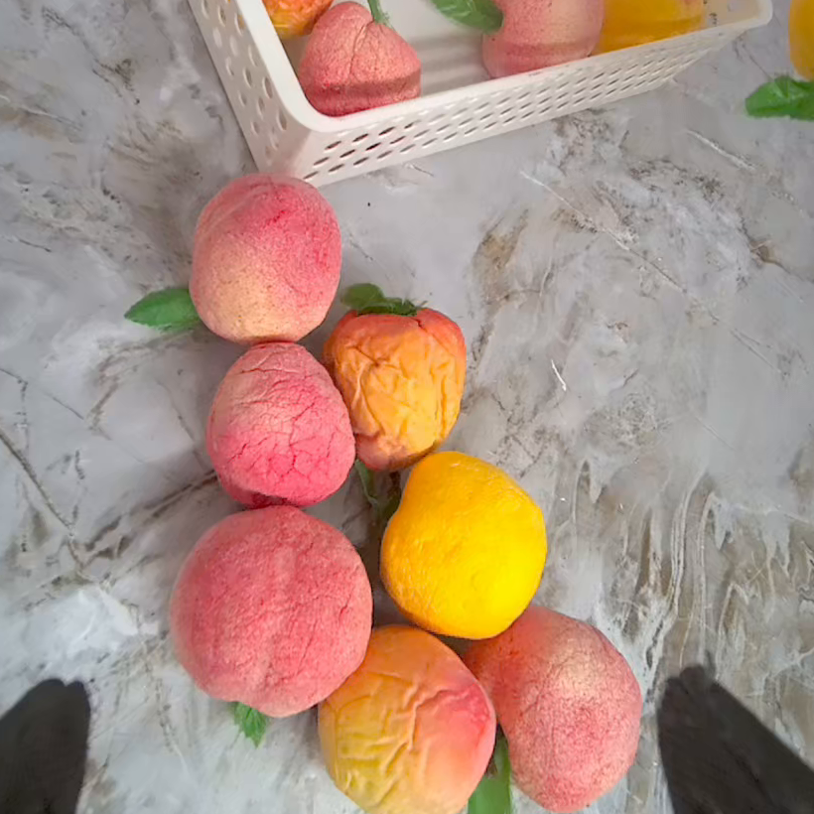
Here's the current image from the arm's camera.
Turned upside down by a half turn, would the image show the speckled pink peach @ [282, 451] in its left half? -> No.
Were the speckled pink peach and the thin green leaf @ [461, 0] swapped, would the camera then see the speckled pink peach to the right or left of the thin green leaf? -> Right.
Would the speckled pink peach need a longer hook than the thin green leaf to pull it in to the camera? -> No.
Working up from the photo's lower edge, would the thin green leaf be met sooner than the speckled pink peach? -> No.
